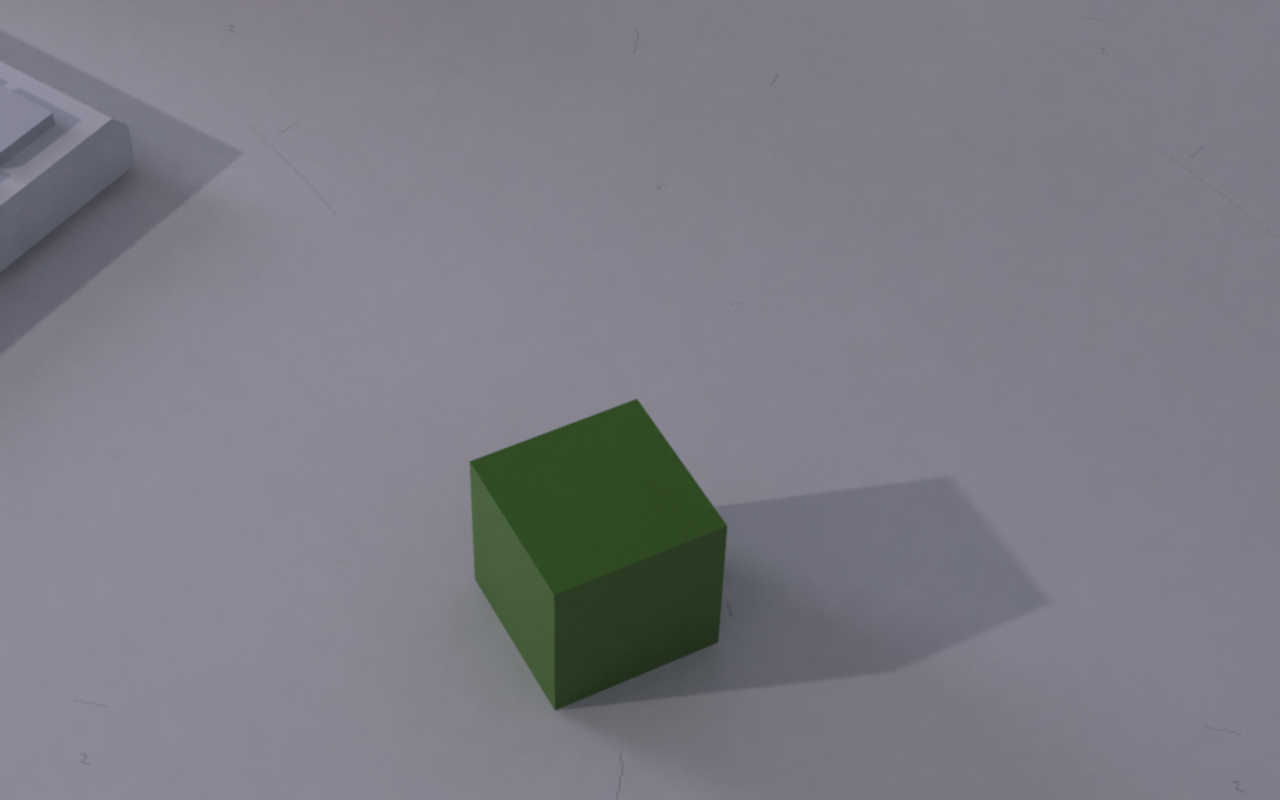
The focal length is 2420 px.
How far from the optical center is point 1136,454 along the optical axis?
0.427 metres

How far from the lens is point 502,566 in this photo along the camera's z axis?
15.20 inches

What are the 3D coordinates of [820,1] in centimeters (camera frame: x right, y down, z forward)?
(3.8, -8.4, 51.2)

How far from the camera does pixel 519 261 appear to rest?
0.457 m

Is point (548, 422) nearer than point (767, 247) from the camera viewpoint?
Yes

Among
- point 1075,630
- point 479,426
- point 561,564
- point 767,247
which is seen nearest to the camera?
point 561,564

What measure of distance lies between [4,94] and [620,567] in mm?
171

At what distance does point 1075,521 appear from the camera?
416mm

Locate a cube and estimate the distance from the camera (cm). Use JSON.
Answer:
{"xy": [597, 552], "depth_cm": 37.1}

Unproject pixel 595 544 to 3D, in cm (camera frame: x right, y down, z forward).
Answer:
(-0.7, 2.2, 37.2)

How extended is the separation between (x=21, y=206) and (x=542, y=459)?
0.411ft

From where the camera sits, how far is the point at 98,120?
0.460 meters

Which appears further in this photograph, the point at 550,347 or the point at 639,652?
the point at 550,347

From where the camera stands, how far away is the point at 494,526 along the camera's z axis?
38.2 cm

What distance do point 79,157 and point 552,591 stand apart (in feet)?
0.487

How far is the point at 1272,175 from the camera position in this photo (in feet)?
1.568

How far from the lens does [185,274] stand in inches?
17.80

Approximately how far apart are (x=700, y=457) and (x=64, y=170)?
133 mm
